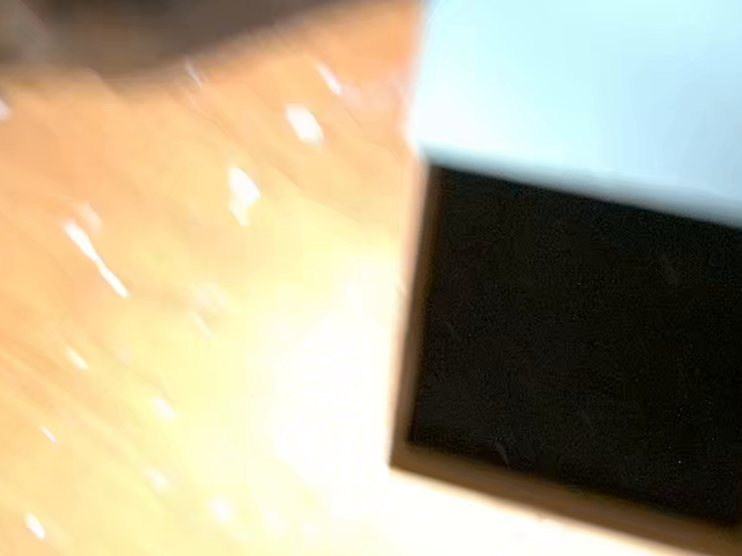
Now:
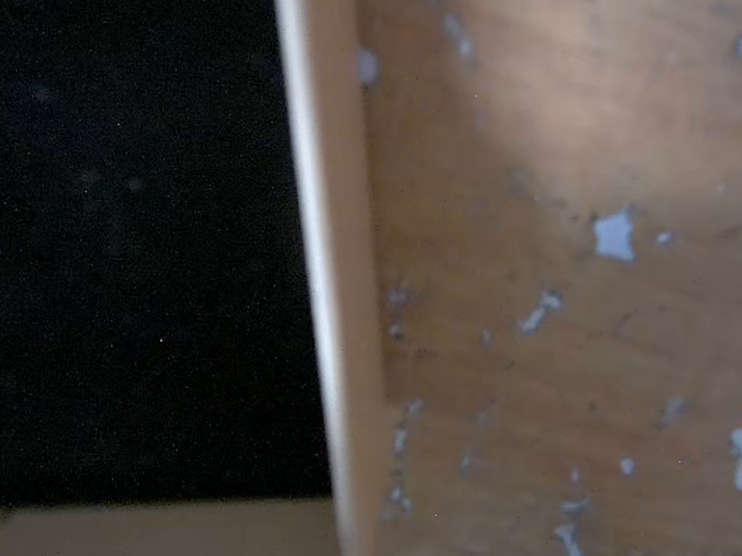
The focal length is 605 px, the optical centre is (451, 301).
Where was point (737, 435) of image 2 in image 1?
out of view
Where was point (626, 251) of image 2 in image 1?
out of view
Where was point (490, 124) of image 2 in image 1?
out of view
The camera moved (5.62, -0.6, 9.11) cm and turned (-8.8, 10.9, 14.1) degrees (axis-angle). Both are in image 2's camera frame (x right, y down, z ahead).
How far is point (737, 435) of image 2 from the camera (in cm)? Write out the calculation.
Match in image 1: out of view, so can't triangulate
Estimated depth ≈ 8.7 cm
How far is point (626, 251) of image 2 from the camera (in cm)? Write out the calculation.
Match in image 1: out of view, so can't triangulate
Estimated depth ≈ 7.7 cm
